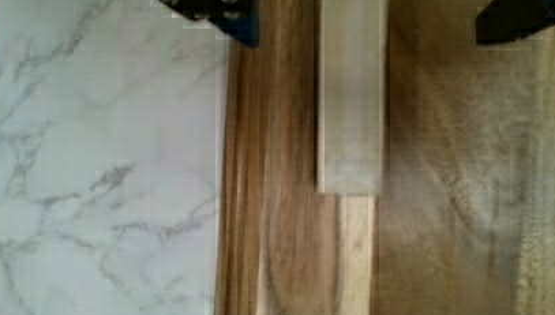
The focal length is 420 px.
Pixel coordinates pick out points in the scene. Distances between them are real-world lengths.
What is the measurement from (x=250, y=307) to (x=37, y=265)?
172 mm

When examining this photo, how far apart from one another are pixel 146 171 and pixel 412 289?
0.606ft

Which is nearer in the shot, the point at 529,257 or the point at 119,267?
the point at 529,257

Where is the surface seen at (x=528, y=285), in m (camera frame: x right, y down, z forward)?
(0.127, 0.065, 0.213)

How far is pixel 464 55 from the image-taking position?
0.217 meters

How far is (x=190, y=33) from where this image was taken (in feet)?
0.912

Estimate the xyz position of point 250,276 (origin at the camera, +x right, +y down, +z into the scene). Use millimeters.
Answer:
(-16, 71, 254)

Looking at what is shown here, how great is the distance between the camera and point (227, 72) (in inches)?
10.51

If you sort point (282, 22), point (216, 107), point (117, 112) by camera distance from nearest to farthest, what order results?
1. point (282, 22)
2. point (216, 107)
3. point (117, 112)

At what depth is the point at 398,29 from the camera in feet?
0.739

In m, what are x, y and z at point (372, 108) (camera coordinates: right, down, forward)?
(0.046, -0.024, 0.202)

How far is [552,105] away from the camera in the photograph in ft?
0.683

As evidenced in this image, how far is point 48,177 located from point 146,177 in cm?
8.2

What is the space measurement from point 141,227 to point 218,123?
3.60 inches

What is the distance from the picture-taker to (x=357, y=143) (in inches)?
8.05

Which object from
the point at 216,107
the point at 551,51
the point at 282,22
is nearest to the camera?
the point at 551,51

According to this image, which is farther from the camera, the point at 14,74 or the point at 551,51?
the point at 14,74

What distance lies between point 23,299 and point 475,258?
1.028 feet

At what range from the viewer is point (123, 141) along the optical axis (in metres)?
0.294

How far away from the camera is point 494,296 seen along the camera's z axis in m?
0.217

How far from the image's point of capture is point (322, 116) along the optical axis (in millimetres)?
208

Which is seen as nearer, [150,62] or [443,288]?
[443,288]
